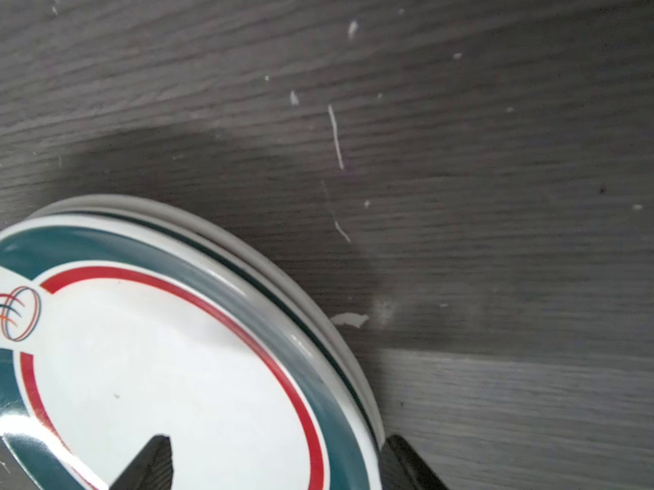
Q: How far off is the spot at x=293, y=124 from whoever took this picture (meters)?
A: 0.099 meters
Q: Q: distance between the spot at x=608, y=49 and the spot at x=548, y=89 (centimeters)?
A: 1.2 centimeters
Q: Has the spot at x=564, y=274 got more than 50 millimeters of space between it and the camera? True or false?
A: true
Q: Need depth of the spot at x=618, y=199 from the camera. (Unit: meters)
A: 0.093 meters
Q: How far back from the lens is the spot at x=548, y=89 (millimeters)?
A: 87 millimeters
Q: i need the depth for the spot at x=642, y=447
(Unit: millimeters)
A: 115 millimeters
